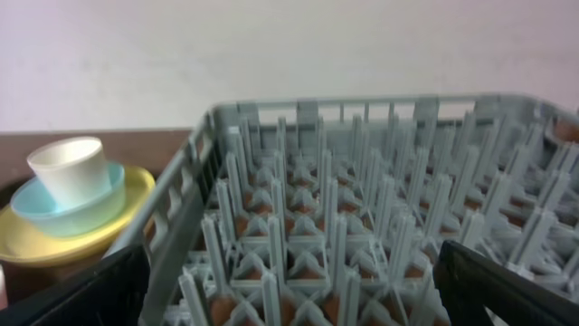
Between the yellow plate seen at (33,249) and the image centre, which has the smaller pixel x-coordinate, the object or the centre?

the object

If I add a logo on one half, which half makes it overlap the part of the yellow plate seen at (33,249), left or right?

left

